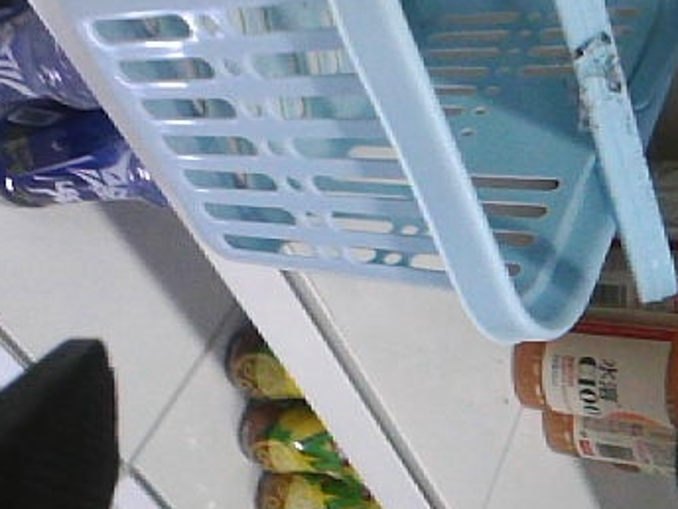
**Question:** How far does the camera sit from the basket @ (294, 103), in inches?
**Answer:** 12.8

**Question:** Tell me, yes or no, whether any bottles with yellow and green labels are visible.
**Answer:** Yes, there are some.

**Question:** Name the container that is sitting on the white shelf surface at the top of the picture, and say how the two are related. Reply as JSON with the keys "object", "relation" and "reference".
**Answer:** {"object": "light blue plastic basket", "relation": "on", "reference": "white shelf"}

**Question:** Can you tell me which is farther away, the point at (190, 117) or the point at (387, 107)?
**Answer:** point at (190, 117)

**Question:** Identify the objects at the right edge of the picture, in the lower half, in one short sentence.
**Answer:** They are bottles of an orange-coloured drink with pale labels.

